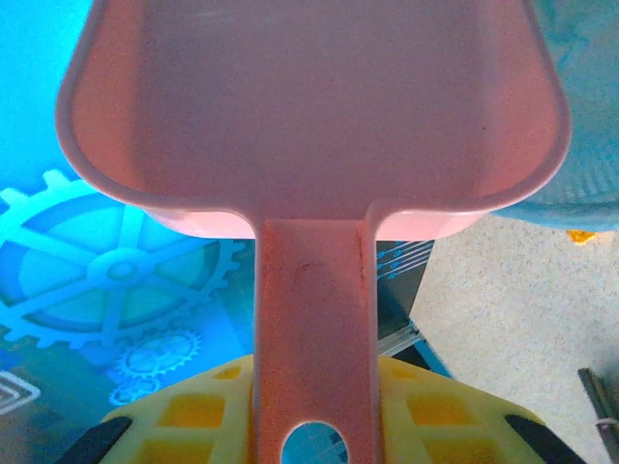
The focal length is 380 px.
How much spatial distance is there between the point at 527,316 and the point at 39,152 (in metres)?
0.632

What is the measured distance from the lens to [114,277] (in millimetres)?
424

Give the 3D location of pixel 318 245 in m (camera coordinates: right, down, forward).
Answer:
(0.002, 0.002, 0.092)

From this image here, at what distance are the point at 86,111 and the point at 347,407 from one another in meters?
0.108

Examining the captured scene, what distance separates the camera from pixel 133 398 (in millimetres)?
621

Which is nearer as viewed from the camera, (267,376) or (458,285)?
(267,376)

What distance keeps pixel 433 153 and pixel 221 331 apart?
0.539 m

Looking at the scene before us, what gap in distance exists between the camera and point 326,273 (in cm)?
9.0

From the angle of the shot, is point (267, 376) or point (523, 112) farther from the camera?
point (523, 112)

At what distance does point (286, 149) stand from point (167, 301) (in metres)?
0.417

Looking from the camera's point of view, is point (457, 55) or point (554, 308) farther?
point (554, 308)

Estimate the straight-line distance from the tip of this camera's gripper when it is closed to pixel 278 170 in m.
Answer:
0.072

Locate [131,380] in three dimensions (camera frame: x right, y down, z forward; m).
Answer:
(-0.279, 0.224, 0.582)

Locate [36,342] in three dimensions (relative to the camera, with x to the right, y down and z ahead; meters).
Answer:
(-0.320, 0.125, 0.436)

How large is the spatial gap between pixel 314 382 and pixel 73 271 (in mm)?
399

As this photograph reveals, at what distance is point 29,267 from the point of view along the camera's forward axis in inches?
14.37

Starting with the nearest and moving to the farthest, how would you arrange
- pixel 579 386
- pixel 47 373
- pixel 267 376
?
pixel 267 376 → pixel 47 373 → pixel 579 386

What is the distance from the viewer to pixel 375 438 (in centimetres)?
7.3

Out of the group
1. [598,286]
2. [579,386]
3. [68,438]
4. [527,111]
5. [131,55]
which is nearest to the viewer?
[527,111]

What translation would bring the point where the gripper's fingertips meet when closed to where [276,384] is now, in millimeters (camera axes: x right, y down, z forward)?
(-9, -3, -13)

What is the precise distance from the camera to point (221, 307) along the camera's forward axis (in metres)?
0.560

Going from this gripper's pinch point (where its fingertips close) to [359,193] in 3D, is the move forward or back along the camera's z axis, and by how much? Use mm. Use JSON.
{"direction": "forward", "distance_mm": 34}

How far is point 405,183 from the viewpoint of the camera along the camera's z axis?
12.8 centimetres

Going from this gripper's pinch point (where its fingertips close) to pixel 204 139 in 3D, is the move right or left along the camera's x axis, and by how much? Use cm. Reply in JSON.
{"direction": "left", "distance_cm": 4.0}

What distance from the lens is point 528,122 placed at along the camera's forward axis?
0.115m

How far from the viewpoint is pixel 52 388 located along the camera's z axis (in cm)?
50.7

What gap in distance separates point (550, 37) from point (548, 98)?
0.575 ft
